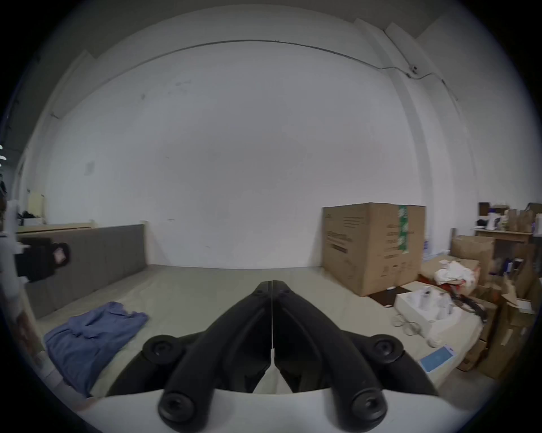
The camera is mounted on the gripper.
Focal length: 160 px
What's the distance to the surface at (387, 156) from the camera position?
133 centimetres
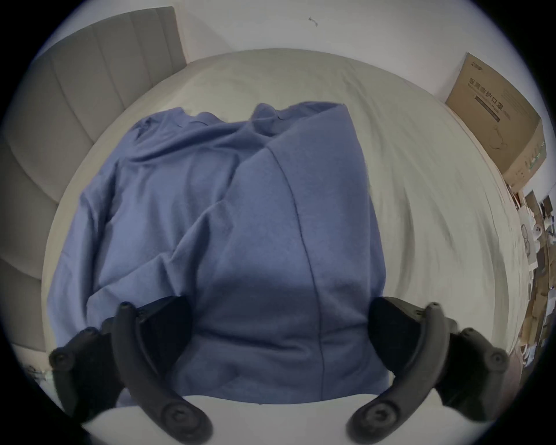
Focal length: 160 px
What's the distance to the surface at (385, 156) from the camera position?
13 centimetres
